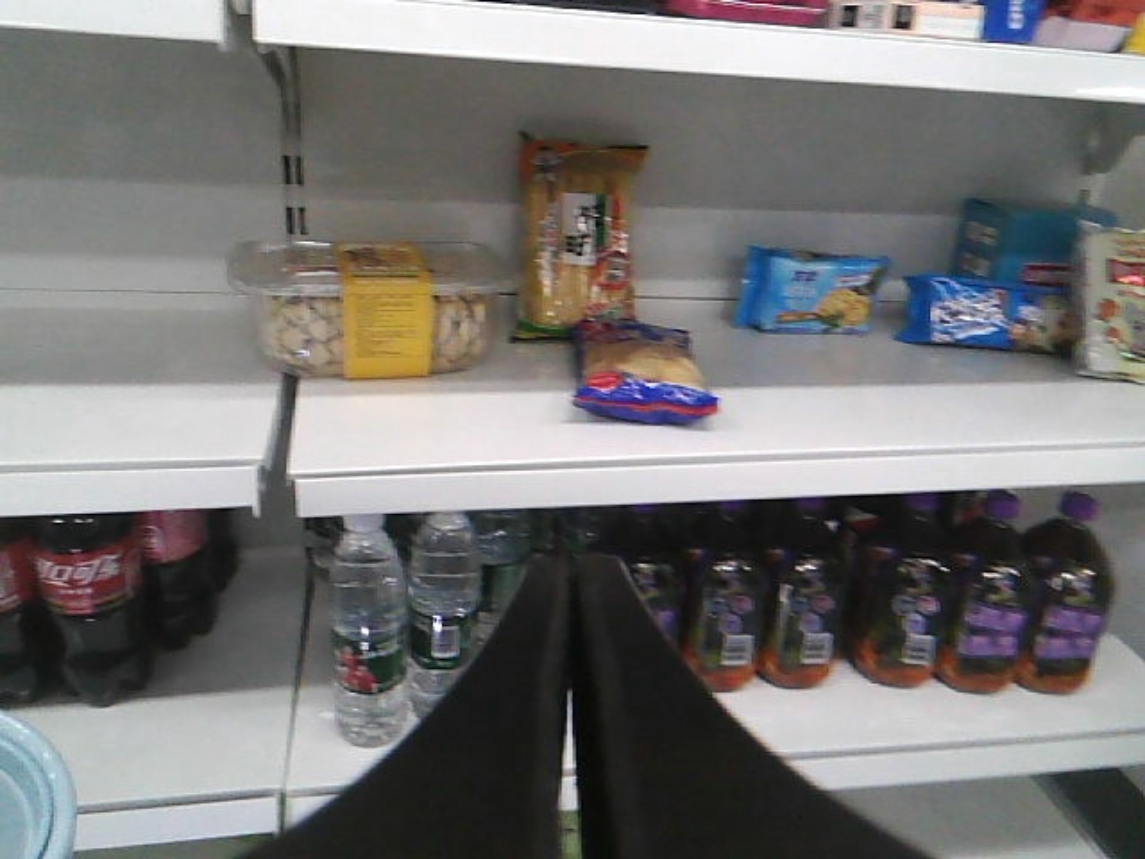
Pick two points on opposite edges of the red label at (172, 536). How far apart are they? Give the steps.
True size ~ 6.2 cm
Edges: (138, 536), (206, 536)
Apparent size = 206 - 138 = 68 px
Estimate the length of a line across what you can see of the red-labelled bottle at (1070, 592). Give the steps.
True size ~ 7.2 cm
Edges: (1038, 591), (1113, 594)
Apparent size = sqrt((1113 - 1038)**2 + (594 - 591)**2) = 75 px
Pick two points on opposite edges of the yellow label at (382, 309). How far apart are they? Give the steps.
True size ~ 7.0 cm
Edges: (344, 312), (431, 307)
Apparent size = sqrt((431 - 344)**2 + (312 - 307)**2) = 87 px
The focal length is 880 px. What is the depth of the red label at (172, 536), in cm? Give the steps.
Distance from the camera = focal length * true size / apparent size = 880 * 6.2 / 68 = 80.2 cm
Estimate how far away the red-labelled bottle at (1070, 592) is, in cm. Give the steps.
Distance from the camera = focal length * true size / apparent size = 880 * 7.2 / 75 = 84.5 cm
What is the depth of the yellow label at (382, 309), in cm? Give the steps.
Distance from the camera = focal length * true size / apparent size = 880 * 7.0 / 87 = 70.8 cm
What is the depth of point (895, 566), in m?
0.851
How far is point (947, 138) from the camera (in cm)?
99.3
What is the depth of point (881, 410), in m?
0.770
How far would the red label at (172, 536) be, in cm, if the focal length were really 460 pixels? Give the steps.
Distance from the camera = focal length * true size / apparent size = 460 * 6.2 / 68 = 41.9 cm
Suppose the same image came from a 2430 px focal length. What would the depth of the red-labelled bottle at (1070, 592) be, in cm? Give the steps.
Distance from the camera = focal length * true size / apparent size = 2430 * 7.2 / 75 = 233.3 cm
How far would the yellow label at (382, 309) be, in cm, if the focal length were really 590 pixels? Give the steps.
Distance from the camera = focal length * true size / apparent size = 590 * 7.0 / 87 = 47.5 cm
